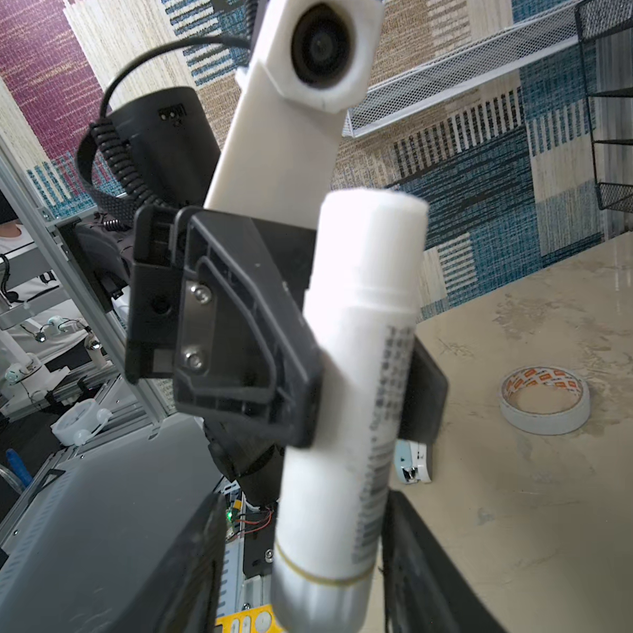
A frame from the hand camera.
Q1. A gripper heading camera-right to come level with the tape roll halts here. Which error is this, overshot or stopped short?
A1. stopped short

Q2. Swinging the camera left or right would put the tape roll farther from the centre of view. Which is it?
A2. left

